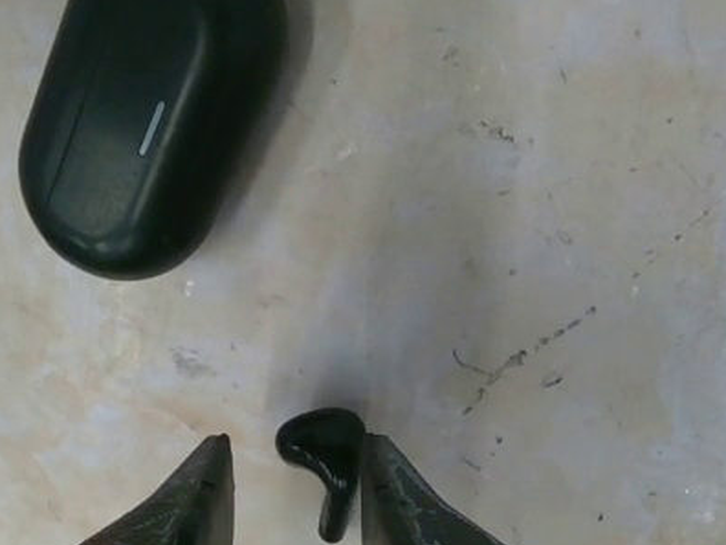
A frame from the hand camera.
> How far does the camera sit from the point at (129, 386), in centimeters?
approximately 17.4 cm
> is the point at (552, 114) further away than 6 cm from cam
yes
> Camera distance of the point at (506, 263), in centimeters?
approximately 14.9 cm
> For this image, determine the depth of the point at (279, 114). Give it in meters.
approximately 0.154 m
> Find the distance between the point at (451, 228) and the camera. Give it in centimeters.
approximately 15.0 cm
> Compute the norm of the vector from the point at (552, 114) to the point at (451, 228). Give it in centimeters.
approximately 2.6 cm
